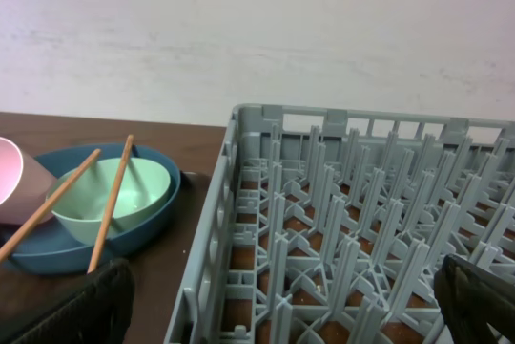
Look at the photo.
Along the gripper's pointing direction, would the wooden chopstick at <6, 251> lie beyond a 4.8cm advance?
yes
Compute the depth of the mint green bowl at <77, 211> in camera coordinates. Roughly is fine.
I'd estimate 34cm.
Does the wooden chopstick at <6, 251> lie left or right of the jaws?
Left for the wooden chopstick at <6, 251>.
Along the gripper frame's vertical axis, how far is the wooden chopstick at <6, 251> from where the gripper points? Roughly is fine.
You'd move 8cm down.
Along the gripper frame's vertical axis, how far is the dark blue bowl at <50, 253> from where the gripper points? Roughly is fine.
Move the gripper 9cm down.
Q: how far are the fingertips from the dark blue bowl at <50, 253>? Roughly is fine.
24cm.
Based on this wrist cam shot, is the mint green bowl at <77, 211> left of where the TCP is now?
yes
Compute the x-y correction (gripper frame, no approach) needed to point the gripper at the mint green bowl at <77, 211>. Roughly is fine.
Move the gripper 22cm left and 11cm down.
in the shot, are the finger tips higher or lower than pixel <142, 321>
In the shot, the finger tips appear higher than pixel <142, 321>.
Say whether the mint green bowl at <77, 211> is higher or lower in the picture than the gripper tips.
In the picture, the mint green bowl at <77, 211> appears higher than the gripper tips.
